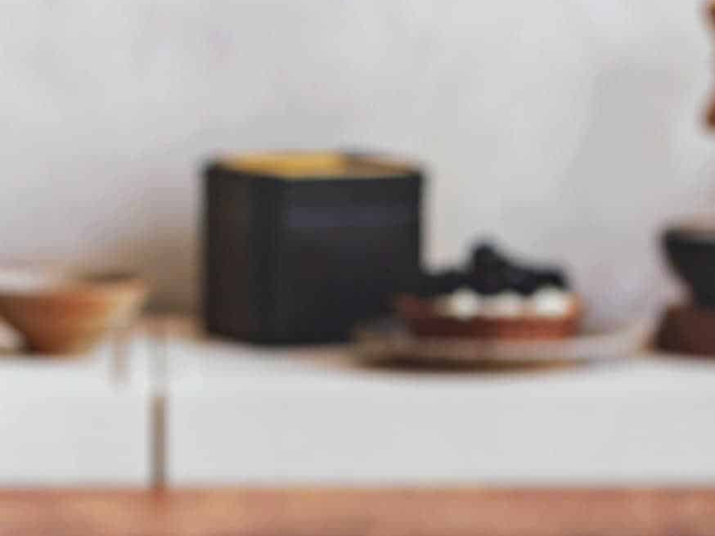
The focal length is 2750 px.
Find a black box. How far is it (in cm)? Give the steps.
Location: (305, 245)
Opposite edges: (204, 280), (420, 203)
Apparent size = sqrt((420 - 204)**2 + (280 - 203)**2) = 229 px
Physical size ~ 13.3 cm
Distance = focal length * physical size / apparent size = 2750 * 13.3 / 229 = 159.7 cm
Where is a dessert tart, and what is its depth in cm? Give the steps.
Location: (492, 300)
Opposite edges: (396, 299), (582, 304)
Apparent size = sqrt((582 - 396)**2 + (304 - 299)**2) = 186 px
Physical size ~ 10.3 cm
Distance = focal length * physical size / apparent size = 2750 * 10.3 / 186 = 152.3 cm
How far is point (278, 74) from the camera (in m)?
1.719
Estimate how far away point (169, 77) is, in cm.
171.0
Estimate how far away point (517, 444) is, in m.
1.521
